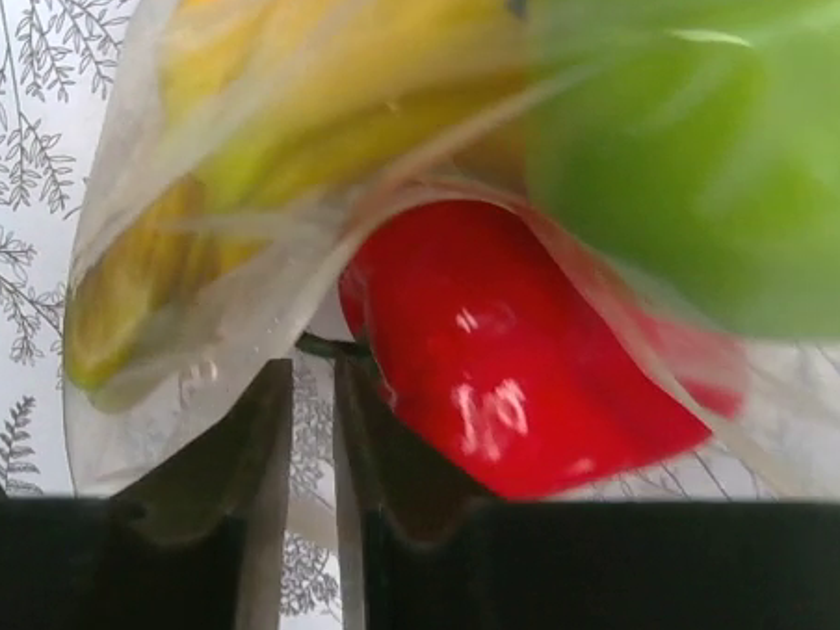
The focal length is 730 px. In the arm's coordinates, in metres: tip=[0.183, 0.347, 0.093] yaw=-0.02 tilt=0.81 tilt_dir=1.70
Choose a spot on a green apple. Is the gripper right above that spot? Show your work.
Green apple: at (720, 144)
Where the gripper would land: (349, 330)
Error right in the picture ≈ 0.058 m
Error up in the picture ≈ 0.040 m
Picture right, in the arm's axes = (cos(yaw), sin(yaw)) = (cos(-0.02), sin(-0.02)) = (1.000, -0.020)
Picture up, in the arm's axes = (-sin(yaw), cos(yaw)) = (0.020, 1.000)
Move = error right × picture right + error up × picture up = 0.058 × (1.000, -0.020) + 0.040 × (0.020, 1.000) = (0.059, 0.039) m
Goal = tip + move = (0.183, 0.347) + (0.059, 0.039) = (0.242, 0.386) m
Length of the move = √(0.059² + 0.039²) = 0.071 m
Lined up (within 0.02 m)? 0.071 ≥ 0.02, so no
